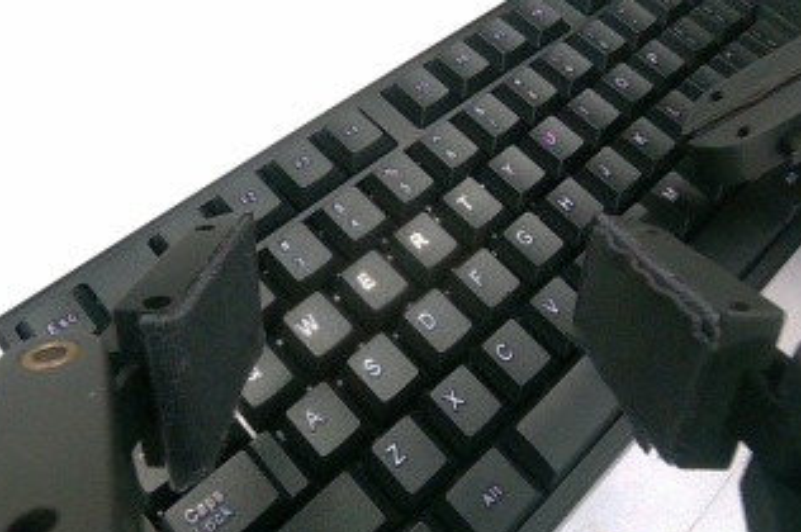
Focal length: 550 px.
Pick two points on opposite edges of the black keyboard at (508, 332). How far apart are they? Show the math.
True size ≈ 13.0 cm
Opposite edges: (356, 93), (598, 474)
Size in the image = √((598 - 356)² + (474 - 93)²) = 451 px
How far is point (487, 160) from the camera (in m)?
0.168
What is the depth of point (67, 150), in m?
0.179
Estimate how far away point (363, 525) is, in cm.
12.0
